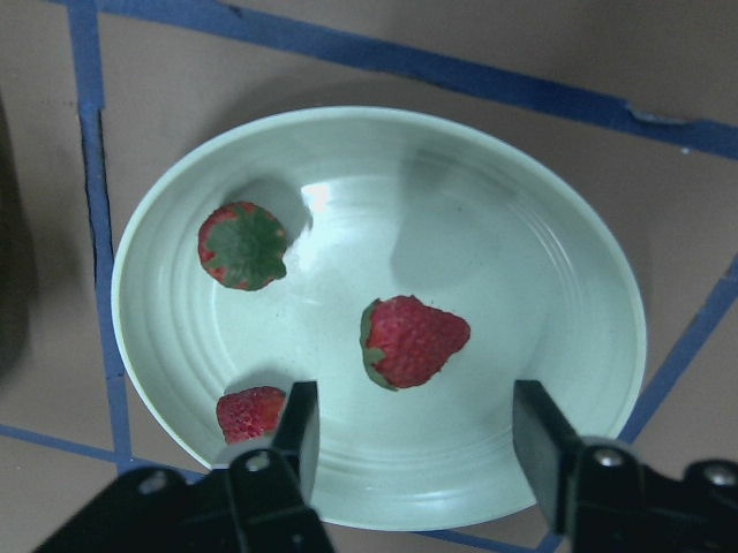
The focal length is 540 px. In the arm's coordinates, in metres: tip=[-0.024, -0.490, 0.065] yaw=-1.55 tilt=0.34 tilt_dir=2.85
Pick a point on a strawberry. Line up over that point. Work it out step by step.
Strawberry: pixel (411, 339)
Where the gripper would land: (425, 315)
Offset right in the image: about -0.005 m
Offset up in the image: about -0.006 m
Image right, in the arm's axes = (cos(yaw), sin(yaw)) = (cos(-1.55), sin(-1.55)) = (0.021, -1.000)
Image up, in the arm's axes = (-sin(yaw), cos(yaw)) = (1.000, 0.021)
Move = offset right * image right + offset up * image up = -0.005 * (0.021, -1.000) + (-0.006) * (1.000, 0.021) = (-0.006, 0.005) m
Target = tip + move = (-0.024, -0.490) + (-0.006, 0.005) = (-0.030, -0.485) m
Length of the move = sqrt((-0.006)^2 + 0.005^2) = 0.008 m
Lined up before moving (within 0.02 m)? 0.008 < 0.02, so yes
